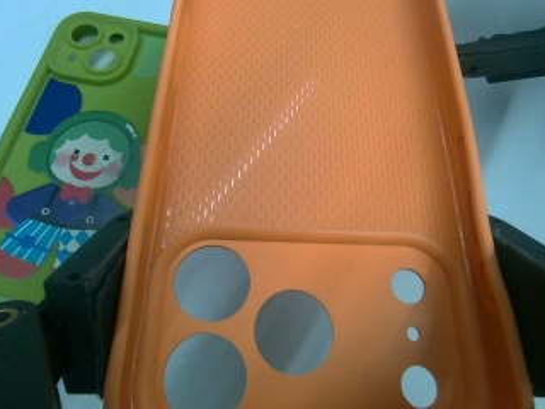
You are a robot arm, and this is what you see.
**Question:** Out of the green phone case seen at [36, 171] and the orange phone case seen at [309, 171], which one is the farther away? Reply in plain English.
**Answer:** The green phone case sits farther back.

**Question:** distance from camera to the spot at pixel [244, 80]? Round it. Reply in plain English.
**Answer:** Roughly 9 centimeters.

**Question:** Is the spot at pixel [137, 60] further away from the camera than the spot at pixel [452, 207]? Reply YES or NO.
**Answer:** YES

